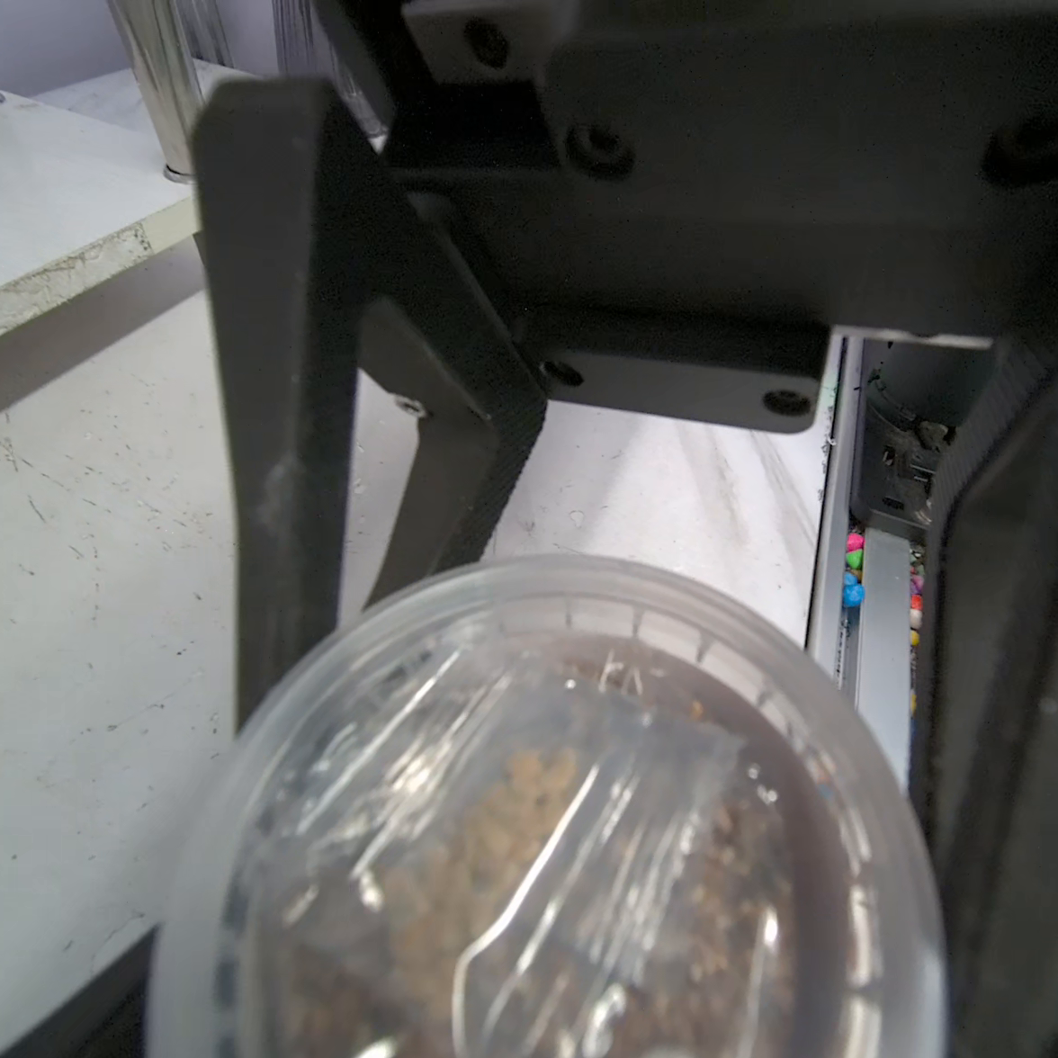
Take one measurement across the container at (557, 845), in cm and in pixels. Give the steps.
True size ~ 6.6 cm
Edges: (198, 818), (913, 818)
Apparent size = 913 - 198 = 715 px
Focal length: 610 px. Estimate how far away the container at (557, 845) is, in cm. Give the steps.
Distance = focal length * true size / apparent size = 610 * 6.6 / 715 = 5.6 cm
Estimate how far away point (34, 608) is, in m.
0.228
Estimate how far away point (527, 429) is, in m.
0.113
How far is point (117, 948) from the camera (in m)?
0.168
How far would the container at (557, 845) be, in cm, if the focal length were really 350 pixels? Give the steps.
Distance = focal length * true size / apparent size = 350 * 6.6 / 715 = 3.2 cm
